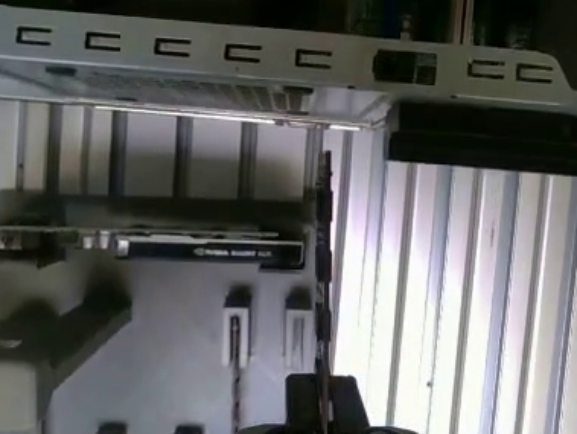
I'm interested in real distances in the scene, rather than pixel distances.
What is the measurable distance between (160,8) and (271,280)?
192 mm

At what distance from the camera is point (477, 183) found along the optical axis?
0.358 m

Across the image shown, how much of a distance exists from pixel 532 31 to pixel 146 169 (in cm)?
23.6

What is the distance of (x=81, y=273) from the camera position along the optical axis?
1.172ft

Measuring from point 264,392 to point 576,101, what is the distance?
0.250m

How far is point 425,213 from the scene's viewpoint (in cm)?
35.9

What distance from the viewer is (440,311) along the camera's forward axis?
1.200 ft

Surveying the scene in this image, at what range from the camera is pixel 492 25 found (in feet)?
1.110

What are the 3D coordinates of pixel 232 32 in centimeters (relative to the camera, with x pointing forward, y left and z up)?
(18.5, 1.7, 5.7)

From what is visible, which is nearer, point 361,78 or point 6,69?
point 361,78

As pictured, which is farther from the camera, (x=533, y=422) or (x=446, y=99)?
(x=533, y=422)

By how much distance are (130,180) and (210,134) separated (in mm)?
56

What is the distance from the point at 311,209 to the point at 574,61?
161mm

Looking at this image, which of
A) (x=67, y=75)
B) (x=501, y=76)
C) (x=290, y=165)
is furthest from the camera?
(x=290, y=165)

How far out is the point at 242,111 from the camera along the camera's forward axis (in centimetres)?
30.6

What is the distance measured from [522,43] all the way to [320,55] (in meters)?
0.204

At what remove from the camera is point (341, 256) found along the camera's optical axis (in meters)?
0.361

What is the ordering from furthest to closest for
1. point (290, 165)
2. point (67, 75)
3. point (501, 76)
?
point (290, 165) → point (67, 75) → point (501, 76)

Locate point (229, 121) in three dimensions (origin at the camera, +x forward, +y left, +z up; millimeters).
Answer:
(353, 35, 56)

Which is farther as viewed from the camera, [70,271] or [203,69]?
[70,271]

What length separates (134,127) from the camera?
355 mm

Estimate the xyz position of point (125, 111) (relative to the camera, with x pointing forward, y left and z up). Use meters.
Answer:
(0.354, 0.097, 0.062)

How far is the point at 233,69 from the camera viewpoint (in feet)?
0.612
